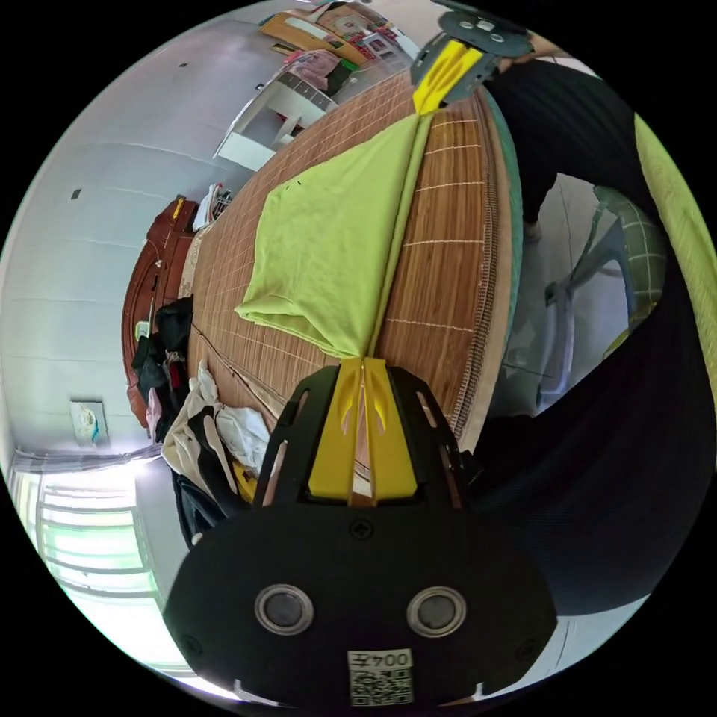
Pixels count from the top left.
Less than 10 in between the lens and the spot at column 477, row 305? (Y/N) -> Y
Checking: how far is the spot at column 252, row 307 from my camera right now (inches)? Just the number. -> 13.3
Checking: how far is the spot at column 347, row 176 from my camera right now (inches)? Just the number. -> 9.3
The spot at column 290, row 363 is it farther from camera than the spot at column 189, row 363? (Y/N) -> N
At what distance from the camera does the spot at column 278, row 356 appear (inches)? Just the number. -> 13.8
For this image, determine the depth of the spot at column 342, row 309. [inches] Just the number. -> 8.2
